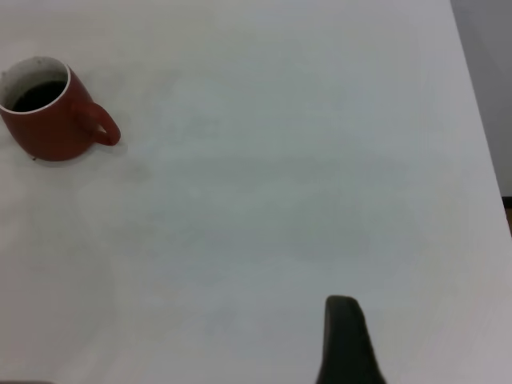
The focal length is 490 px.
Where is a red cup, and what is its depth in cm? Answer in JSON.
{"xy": [58, 131], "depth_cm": 51.1}
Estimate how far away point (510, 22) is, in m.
0.79
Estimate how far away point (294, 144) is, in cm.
56.2
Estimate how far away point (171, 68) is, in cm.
61.5
